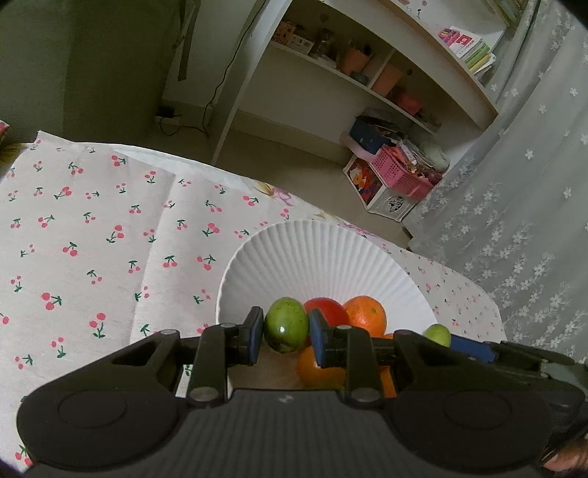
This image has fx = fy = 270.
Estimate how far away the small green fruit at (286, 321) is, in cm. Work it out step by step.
Real size ≈ 3.2 cm
Endpoints: (286, 296), (286, 353)
Size in pixels = 353 - 296 = 57 px
Distance from the camera = focal length · real size / size in pixels = 270 · 3.2 / 57 = 15.2 cm
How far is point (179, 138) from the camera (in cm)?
89.3
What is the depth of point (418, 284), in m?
0.34
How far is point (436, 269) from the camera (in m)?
0.40
